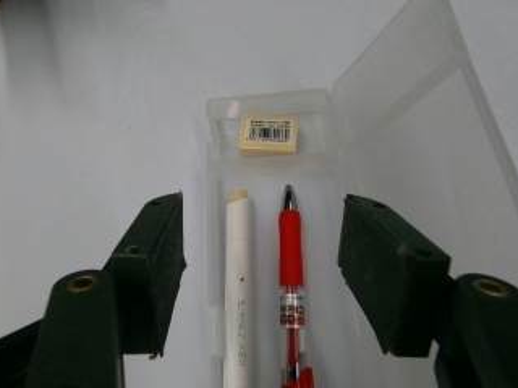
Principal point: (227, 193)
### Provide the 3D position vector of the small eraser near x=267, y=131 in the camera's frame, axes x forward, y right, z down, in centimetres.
20.1, 2.3, -3.5

